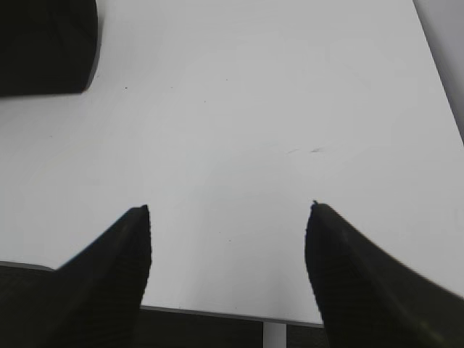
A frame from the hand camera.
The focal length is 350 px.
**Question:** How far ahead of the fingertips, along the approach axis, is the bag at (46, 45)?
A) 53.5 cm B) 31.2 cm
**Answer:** B) 31.2 cm

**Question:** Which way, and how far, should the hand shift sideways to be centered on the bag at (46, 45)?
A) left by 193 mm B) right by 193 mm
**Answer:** A) left by 193 mm

